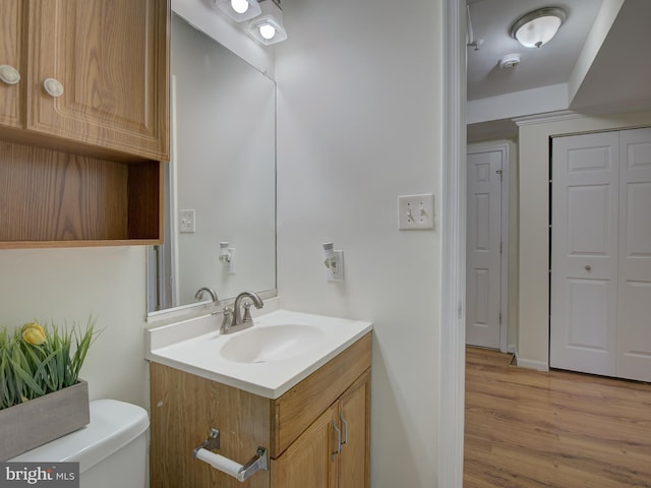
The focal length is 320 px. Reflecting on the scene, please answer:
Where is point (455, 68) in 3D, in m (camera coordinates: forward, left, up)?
(1.16, -0.47, 0.63)

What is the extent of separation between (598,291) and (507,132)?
5.22 ft

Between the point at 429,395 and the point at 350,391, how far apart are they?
1.07ft

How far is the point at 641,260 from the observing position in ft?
8.07

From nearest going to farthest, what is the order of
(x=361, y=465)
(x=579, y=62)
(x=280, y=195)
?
(x=361, y=465) < (x=280, y=195) < (x=579, y=62)

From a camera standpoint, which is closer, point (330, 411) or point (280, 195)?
point (330, 411)

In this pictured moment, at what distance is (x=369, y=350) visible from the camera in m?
1.32

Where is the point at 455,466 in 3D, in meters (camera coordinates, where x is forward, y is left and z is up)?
(1.18, -0.47, -0.81)

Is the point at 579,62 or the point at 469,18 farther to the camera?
the point at 579,62

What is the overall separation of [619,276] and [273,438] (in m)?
3.01

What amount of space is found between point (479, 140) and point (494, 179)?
428 mm

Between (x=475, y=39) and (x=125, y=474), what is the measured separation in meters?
2.63

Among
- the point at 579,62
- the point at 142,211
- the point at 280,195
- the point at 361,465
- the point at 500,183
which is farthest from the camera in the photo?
the point at 500,183

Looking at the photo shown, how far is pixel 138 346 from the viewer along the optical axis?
3.29ft

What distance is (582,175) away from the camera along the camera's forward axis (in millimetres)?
2623

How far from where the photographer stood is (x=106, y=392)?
3.04ft

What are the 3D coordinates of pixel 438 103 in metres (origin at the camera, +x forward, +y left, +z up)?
(1.21, -0.43, 0.53)

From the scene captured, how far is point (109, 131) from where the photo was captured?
76 centimetres

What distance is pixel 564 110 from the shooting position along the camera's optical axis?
2588 millimetres

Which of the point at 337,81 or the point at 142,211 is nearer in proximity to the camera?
the point at 142,211

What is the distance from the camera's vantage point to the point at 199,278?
126 cm

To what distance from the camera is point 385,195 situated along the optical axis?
4.32ft

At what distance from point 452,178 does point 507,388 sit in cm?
209
